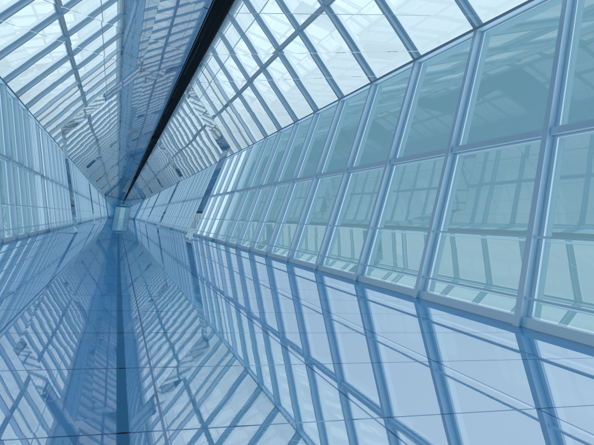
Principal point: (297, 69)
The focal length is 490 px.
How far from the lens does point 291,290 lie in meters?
7.03

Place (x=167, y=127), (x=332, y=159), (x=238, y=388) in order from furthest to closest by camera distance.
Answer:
(x=332, y=159), (x=167, y=127), (x=238, y=388)

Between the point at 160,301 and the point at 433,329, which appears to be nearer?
the point at 433,329

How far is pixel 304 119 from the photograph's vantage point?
56.0 ft

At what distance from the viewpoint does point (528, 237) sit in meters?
5.67

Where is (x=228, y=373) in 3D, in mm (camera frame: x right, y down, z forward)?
(-416, 1842, 2974)

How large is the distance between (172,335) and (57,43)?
7.52 meters

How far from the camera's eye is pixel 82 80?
40.0ft

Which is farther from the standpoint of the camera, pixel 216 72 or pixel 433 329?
pixel 216 72

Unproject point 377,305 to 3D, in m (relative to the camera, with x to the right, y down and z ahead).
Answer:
(1.01, 2.95, 6.15)

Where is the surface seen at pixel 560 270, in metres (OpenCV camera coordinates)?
(23.77, 18.17, 44.28)

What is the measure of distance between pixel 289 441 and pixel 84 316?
2963 mm

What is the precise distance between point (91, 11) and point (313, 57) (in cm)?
400

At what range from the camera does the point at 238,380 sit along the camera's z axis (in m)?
2.86

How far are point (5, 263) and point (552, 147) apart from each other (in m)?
8.39

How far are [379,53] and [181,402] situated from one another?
782 centimetres

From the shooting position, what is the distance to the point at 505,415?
8.45ft

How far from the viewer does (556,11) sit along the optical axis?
52539 millimetres

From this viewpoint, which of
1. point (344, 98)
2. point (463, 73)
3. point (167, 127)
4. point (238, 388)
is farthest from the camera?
point (463, 73)

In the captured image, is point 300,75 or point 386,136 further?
point 386,136

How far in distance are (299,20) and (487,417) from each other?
545cm

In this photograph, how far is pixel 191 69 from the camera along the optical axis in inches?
382

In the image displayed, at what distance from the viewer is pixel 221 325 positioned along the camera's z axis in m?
4.31
